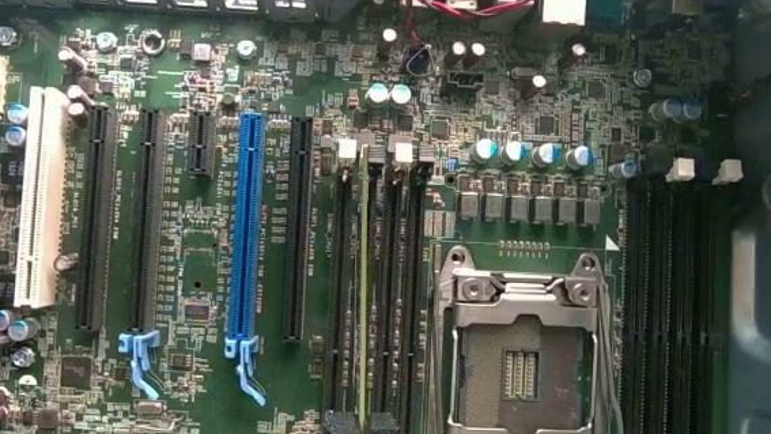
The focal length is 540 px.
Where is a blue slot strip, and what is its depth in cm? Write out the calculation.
Location: (241, 342)
Opposite edges: (244, 113), (244, 391)
Apparent size = 391 − 113 = 278 px
Real size ≈ 10.9 cm
Distance from the camera = focal length × real size / apparent size = 540 × 10.9 / 278 = 21.2 cm
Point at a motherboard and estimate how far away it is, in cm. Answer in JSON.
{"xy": [431, 226], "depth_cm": 22.6}
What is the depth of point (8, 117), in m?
0.214
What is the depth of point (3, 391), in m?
0.216
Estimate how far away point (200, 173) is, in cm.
21.4
